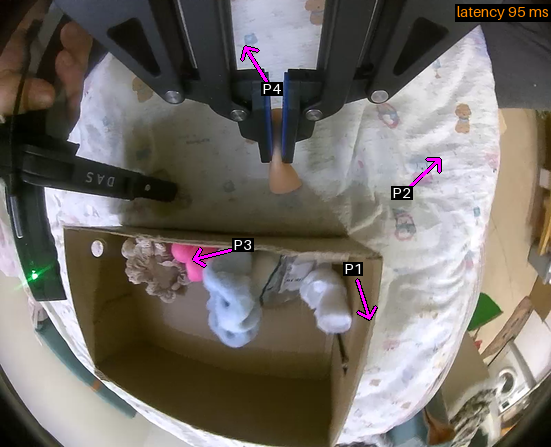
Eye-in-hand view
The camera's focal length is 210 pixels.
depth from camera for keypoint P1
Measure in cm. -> 8.9 centimetres.
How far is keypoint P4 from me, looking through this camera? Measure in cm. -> 12.7 centimetres.
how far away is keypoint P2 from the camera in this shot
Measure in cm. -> 13.9 centimetres.
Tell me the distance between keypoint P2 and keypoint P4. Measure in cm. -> 18.4 centimetres.
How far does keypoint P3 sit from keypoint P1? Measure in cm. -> 13.8 centimetres.
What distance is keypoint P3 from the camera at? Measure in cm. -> 16.4 centimetres.
